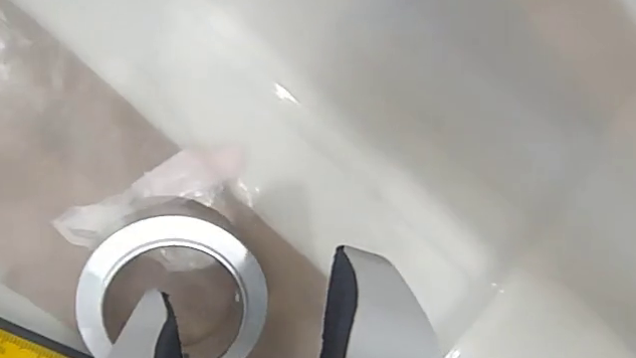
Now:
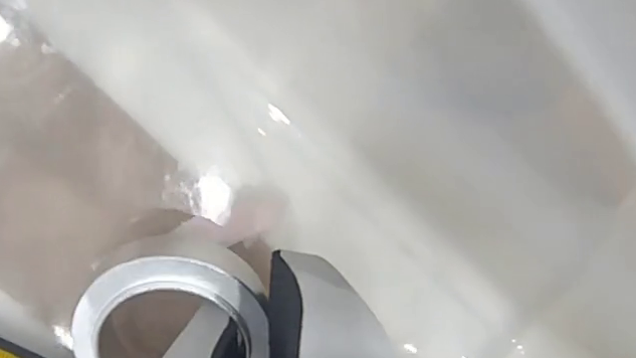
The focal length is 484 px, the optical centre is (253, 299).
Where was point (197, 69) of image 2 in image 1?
[149, 12]
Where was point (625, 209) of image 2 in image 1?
[592, 148]
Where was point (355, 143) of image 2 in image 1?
[314, 84]
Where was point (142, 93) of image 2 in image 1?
[94, 37]
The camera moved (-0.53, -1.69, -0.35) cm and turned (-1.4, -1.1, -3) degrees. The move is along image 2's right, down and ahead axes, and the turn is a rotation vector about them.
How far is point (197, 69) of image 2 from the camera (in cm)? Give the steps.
In image 1: (149, 12)
Lens distortion: small
Without the rotation = (149, 12) rotated by (1.4, 1.1, 3) degrees = (173, -8)
Shift in y = -8 - 69 = -77 px
Pixels from centre = -8 - 299 = -307 px
Depth = (focal length * move down - pixels from centre * move ahead) / shift = (484 * (-1.69) - (-307) * (-0.35)) / (-77) = (-817.96 - 107.45) / (-77) = -925.41 / (-77) = 12.0 cm
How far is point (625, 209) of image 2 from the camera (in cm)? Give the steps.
In image 1: (592, 148)
Lens distortion: too large to triangulate
Depth ~ 14.6 cm
